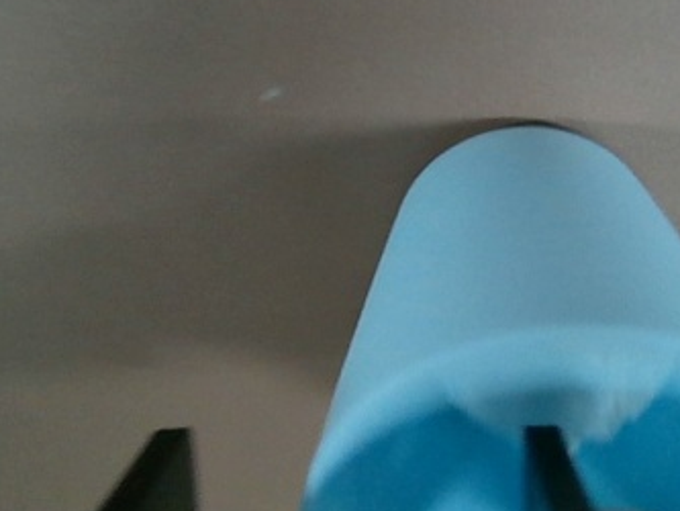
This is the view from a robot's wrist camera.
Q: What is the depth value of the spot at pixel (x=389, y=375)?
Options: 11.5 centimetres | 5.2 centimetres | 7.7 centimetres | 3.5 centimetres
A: 11.5 centimetres
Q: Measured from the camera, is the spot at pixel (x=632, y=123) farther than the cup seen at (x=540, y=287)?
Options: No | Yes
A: Yes
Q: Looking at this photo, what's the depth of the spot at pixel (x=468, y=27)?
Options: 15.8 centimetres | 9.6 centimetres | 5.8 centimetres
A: 15.8 centimetres
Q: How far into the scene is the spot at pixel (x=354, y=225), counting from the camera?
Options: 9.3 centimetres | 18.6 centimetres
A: 18.6 centimetres
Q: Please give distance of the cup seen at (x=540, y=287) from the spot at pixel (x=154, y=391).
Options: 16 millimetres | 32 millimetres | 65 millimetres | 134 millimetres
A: 134 millimetres
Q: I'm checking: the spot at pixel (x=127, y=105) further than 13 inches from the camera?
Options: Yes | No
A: No
